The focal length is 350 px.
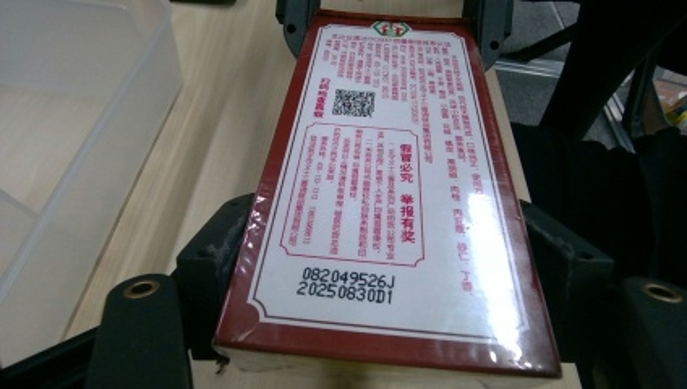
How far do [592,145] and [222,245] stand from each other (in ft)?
1.31

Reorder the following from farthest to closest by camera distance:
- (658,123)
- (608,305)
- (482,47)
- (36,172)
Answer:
(658,123)
(36,172)
(482,47)
(608,305)

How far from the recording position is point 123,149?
0.16m

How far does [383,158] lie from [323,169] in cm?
1.4

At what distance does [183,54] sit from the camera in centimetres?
24.3

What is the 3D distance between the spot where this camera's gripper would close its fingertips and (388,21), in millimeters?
64

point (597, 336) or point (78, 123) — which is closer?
point (597, 336)

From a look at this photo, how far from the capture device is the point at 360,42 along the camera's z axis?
107 mm

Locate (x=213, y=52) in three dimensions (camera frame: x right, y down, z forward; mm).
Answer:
(-92, -100, 247)

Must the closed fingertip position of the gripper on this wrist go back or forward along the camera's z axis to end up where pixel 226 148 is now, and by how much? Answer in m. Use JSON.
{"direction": "forward", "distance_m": 0.090}

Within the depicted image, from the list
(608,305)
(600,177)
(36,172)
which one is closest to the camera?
(608,305)

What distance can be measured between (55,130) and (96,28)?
0.215 ft

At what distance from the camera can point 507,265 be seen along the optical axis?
6.4 centimetres

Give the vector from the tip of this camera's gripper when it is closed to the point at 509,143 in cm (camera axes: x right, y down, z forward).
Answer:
(10.0, -4.1, 11.8)

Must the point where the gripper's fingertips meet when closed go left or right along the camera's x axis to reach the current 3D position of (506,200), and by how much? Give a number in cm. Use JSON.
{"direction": "right", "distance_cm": 2.4}

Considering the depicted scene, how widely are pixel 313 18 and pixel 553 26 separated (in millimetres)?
1912

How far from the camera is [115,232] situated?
0.558 ft

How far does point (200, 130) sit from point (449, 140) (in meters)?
0.17

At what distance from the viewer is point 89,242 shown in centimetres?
14.5

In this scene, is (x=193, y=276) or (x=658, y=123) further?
(x=658, y=123)

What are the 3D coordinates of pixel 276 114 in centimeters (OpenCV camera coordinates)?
(-4.3, -5.1, 22.2)

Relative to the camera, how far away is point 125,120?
6.07 inches

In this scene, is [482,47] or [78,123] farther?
[78,123]

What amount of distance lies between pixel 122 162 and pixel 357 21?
0.12 m

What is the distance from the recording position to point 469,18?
4.78 inches

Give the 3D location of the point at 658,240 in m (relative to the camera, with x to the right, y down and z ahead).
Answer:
(0.247, 0.036, 0.273)

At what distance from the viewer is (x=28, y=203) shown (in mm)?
172
